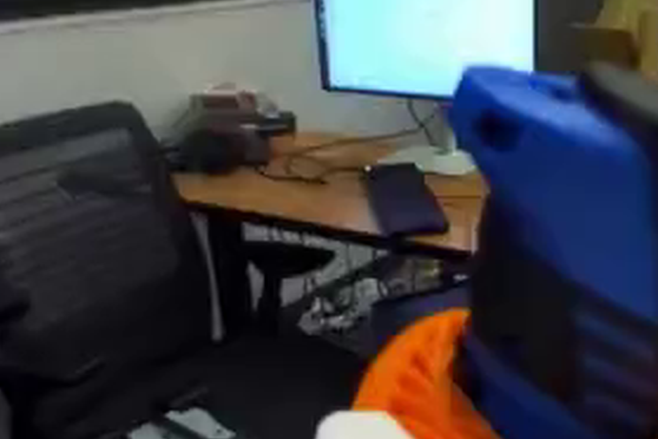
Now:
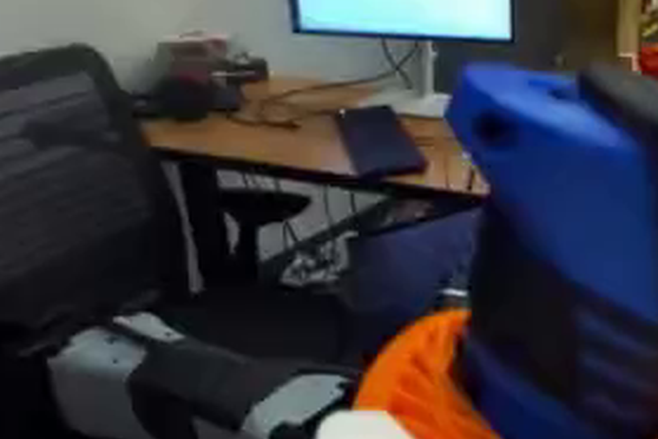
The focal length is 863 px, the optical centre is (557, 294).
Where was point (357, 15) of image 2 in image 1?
[385, 73]
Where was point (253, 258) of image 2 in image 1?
[276, 310]
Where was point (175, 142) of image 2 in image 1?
[206, 197]
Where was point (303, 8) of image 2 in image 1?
[333, 66]
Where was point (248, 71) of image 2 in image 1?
[277, 125]
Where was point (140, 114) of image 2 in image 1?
[172, 168]
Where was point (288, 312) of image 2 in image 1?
[308, 366]
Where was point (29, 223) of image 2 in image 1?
[63, 273]
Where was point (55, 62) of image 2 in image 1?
[94, 118]
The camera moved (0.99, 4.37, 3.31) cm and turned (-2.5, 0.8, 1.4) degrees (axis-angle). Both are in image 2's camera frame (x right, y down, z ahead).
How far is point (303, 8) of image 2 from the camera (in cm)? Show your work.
In image 1: (333, 66)
Lens distortion: small
Corrected for the turn = (333, 66) rotated by (2.5, -0.8, -1.4) degrees = (311, 30)
Parallax in y = 30 - 8 = 22 px
Pixels from centre = 30 - 294 = -264 px
Depth = (focal length * move down - pixels from centre * move ahead) / parallax = (863 * 4.37 - (-264) * 3.31) / 22 = (3771.31 - (-873.84)) / 22 = 4645.15 / 22 = 211.1 cm
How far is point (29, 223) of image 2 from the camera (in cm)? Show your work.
In image 1: (63, 273)
Lens distortion: small
Corrected for the turn = (63, 273) rotated by (2.5, -0.8, -1.4) degrees = (45, 247)
Parallax in y = 247 - 223 = 24 px
Pixels from centre = 247 - 294 = -47 px
Depth = (focal length * move down - pixels from centre * move ahead) / parallax = (863 * 4.37 - (-47) * 3.31) / 24 = (3771.31 - (-155.57)) / 24 = 3926.88 / 24 = 163.6 cm
